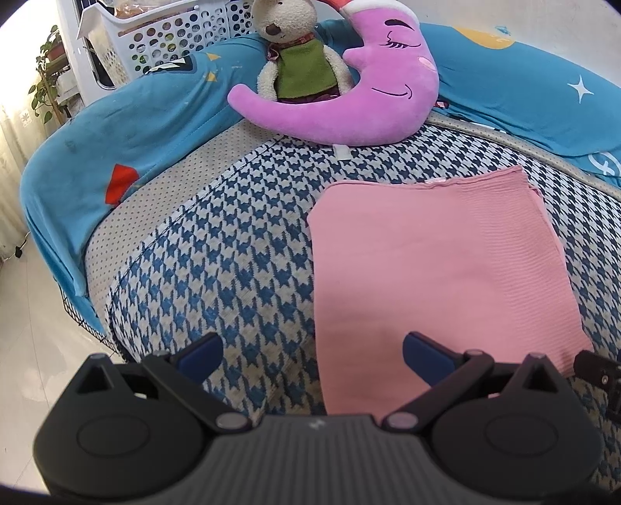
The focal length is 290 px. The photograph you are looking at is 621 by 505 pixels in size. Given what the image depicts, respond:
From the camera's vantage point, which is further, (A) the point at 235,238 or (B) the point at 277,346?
(A) the point at 235,238

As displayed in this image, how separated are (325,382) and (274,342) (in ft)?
0.172

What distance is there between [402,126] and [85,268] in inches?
18.13

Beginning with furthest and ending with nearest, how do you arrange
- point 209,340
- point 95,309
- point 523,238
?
point 95,309, point 523,238, point 209,340

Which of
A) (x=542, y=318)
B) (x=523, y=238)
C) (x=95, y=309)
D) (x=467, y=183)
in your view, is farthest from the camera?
(x=95, y=309)

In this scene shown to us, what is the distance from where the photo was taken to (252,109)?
1.075ft

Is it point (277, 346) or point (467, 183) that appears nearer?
point (277, 346)

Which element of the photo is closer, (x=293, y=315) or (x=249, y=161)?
(x=293, y=315)

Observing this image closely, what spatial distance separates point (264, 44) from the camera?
0.377 meters

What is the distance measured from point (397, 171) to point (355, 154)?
6.1 centimetres

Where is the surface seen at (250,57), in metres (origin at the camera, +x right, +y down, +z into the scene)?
(-0.109, -0.335, 0.367)

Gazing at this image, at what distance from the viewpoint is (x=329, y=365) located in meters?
0.179

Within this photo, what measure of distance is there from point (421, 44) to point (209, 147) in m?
0.354

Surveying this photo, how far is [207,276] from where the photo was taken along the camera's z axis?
0.246 m

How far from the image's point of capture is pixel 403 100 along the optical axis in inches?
12.39

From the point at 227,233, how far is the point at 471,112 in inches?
17.09

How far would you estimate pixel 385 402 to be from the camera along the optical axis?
158 mm

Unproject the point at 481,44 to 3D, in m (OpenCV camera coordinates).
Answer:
(0.269, -0.363, 0.308)

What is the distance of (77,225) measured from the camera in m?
0.263

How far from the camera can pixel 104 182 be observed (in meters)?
0.276

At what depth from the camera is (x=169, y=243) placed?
27.8 cm

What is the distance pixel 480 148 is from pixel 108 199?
0.511 meters

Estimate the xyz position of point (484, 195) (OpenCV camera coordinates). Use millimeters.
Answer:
(155, -64, 228)
